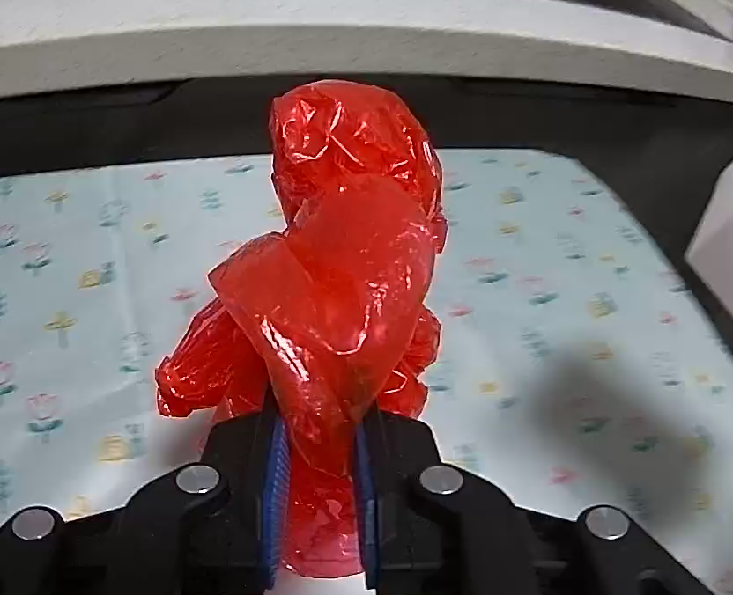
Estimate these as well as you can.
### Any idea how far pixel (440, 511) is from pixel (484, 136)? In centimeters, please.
Best guess: 43.5cm.

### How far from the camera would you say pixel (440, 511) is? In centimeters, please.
7.6cm, roughly.

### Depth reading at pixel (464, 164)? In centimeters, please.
Around 36.2cm.

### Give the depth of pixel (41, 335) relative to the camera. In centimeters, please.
Pixel (41, 335) sits about 22.5cm away.

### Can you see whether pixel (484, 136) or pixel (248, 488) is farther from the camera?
I'd go with pixel (484, 136).

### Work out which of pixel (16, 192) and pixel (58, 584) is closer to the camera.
That would be pixel (58, 584).

